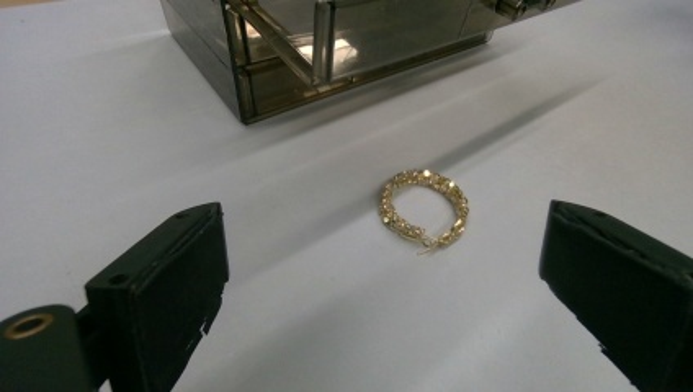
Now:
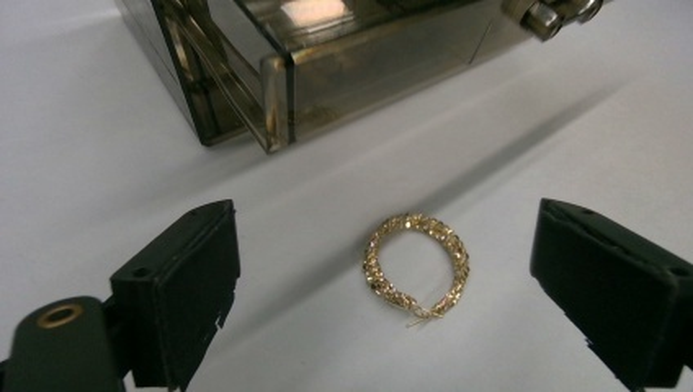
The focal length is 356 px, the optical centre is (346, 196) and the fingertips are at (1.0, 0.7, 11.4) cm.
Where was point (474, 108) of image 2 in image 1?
[468, 99]
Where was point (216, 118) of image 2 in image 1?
[255, 102]
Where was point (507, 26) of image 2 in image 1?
[485, 11]
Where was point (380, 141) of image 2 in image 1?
[389, 121]
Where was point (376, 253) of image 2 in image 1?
[389, 199]
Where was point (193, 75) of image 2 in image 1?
[241, 60]
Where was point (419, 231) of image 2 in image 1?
[425, 185]
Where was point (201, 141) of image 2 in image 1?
[241, 120]
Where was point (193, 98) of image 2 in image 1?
[240, 79]
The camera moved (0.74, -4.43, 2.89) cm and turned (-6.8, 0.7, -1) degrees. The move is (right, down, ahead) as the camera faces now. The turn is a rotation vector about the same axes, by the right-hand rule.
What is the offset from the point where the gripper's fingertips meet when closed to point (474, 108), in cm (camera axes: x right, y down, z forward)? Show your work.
Match in image 1: (468, 99)
Lens distortion: small
Corrected for the turn = (468, 99) rotated by (6.8, -0.7, 1) degrees = (470, 55)
Shift in y = 55 − 108 = -53 px
Pixels from centre = 55 − 196 = -141 px
Depth = (focal length × move down − pixels from centre × move ahead) / shift = (356 × (-4.43) − (-141) × 2.89) / (-53) = (-1577.08 − (-407.49)) / (-53) = -1169.59 / (-53) = 22.1 cm
Right of the camera = (x − centre x) × depth / focal length = (474 − 346) × 22.1 / 356 = 7.9 cm
Down from the camera = (y − centre y) × depth / focal length = (108 − 196) × 22.1 / 356 = -5.5 cm
Offset = (right, down, depth) − fingertips = (7.9, -5.5, 22.1) − (1.0, 0.7, 11.4) = (6.9, -6.2, 10.7) cm
Is that point where the fingertips would close? no
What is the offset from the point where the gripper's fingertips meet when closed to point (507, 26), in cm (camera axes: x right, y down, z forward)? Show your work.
Match in image 1: (485, 11)
Lens distortion: small
Corrected for the turn = (485, 11) rotated by (6.8, -0.7, 1) degrees = (494, -43)
Shift in y = -43 − 26 = -69 px
Pixels from centre = -43 − 196 = -239 px
Depth = (focal length × move down − pixels from centre × move ahead) / shift = (356 × (-4.43) − (-239) × 2.89) / (-69) = (-1577.08 − (-690.71)) / (-69) = -886.37 / (-69) = 12.8 cm
Right of the camera = (x − centre x) × depth / focal length = (507 − 346) × 12.8 / 356 = 5.8 cm
Down from the camera = (y − centre y) × depth / focal length = (26 − 196) × 12.8 / 356 = -6.1 cm
Offset = (right, down, depth) − fingertips = (5.8, -6.1, 12.8) − (1.0, 0.7, 11.4) = (4.8, -6.8, 1.4) cm
Is that point where the fingertips would close? no
